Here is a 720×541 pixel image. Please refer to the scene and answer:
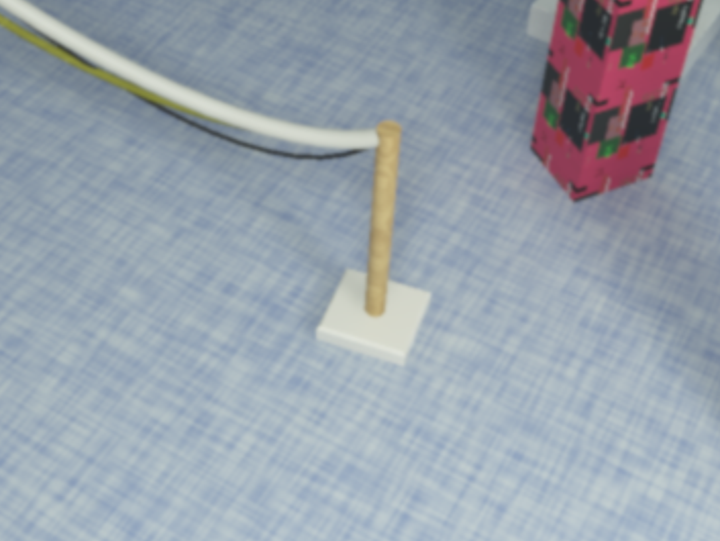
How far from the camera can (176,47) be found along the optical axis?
1.08 meters

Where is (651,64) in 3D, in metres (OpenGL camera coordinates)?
(0.210, 0.149, -0.894)

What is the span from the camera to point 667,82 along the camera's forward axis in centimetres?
91.8

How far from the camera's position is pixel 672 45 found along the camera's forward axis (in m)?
0.89

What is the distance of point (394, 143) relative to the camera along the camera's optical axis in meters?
0.75

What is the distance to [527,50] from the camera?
1101 mm

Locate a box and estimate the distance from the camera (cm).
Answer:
(614, 60), 87.2 cm

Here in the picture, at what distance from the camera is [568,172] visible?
0.97 meters

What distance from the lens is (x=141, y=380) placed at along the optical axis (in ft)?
2.79

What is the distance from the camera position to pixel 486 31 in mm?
1116
